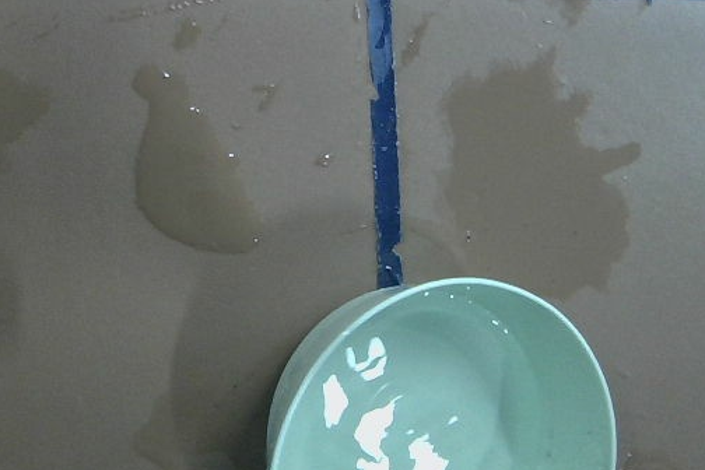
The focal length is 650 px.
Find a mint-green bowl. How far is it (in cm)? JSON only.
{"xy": [455, 382], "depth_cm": 23.5}
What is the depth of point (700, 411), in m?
0.282
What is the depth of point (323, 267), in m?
0.229
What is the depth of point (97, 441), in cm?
20.6
